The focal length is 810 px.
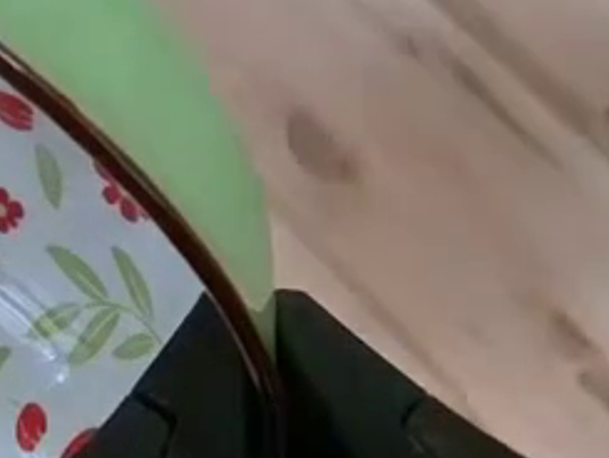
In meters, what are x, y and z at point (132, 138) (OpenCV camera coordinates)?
(-0.018, -0.010, 0.084)

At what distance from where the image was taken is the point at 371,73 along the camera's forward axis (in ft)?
0.95

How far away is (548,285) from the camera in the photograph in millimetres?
284

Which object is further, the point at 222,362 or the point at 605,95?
the point at 605,95

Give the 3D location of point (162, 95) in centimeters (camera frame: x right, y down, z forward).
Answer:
(-1.7, -1.6, 9.5)

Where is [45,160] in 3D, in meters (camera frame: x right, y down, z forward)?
(-0.045, -0.012, 0.134)

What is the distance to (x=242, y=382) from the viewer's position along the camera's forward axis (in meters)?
0.08

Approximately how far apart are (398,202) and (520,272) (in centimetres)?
4.7

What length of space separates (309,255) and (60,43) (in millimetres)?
233

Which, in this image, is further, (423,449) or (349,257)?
(349,257)

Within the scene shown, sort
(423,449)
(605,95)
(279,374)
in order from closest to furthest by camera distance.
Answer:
(423,449), (279,374), (605,95)

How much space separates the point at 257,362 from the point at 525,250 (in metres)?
0.21

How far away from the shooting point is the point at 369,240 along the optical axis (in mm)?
303

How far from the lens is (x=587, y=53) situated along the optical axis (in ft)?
0.87

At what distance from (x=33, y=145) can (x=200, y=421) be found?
0.08 metres

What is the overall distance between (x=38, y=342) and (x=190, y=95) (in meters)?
0.07

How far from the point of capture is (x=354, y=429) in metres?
0.07

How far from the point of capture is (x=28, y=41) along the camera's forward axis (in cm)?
7.8

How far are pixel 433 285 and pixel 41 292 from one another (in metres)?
0.18

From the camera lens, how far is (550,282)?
283mm

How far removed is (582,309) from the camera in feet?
0.92

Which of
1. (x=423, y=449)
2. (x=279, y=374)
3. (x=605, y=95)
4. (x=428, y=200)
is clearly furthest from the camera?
(x=428, y=200)

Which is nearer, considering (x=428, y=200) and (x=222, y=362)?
(x=222, y=362)
